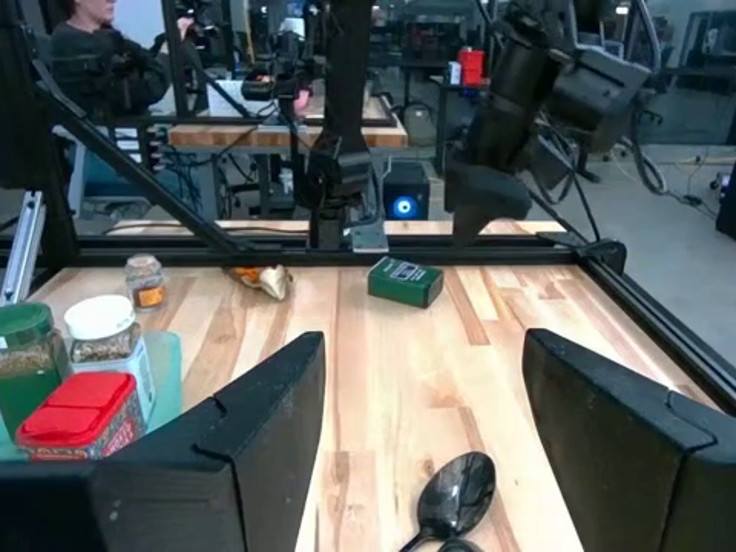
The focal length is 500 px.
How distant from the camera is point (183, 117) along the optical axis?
1.789 metres

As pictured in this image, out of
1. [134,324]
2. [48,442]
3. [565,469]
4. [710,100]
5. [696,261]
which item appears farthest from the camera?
[710,100]

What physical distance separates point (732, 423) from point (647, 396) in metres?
0.011

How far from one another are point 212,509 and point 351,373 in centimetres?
44.9

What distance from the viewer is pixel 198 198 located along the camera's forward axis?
186.7 cm

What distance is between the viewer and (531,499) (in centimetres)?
36.3

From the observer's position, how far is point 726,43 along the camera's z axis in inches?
167.36

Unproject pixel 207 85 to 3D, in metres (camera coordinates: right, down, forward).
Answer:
(-0.575, -0.687, 1.816)

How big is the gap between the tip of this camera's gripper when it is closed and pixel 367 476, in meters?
0.306

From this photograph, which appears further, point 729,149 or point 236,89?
point 729,149

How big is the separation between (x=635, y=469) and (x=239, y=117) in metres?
1.909

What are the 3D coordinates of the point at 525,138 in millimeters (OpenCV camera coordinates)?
(154, -134, 481)

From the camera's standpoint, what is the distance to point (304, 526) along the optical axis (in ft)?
1.128

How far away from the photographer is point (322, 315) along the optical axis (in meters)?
0.597

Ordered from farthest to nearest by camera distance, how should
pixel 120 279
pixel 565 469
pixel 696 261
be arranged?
1. pixel 696 261
2. pixel 120 279
3. pixel 565 469

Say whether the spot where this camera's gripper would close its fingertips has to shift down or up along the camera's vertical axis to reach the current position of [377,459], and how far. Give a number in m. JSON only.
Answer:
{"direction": "down", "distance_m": 0.128}

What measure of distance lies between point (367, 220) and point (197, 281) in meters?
0.274

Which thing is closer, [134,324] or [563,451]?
[563,451]

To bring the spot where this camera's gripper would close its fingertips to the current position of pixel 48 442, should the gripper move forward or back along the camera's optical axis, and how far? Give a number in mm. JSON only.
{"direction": "forward", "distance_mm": 192}

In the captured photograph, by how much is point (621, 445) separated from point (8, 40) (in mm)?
745

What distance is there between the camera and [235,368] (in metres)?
0.502

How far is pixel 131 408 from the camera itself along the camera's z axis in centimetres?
34.7

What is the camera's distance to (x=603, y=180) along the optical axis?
434.4 centimetres

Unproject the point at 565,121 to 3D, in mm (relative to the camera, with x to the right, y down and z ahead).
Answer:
(177, -138, 439)

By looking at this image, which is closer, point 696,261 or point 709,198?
point 696,261

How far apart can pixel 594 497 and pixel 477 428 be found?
36.8 cm

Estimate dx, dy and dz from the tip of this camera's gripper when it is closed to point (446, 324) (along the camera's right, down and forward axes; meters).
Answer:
(0.078, 0.038, 0.472)
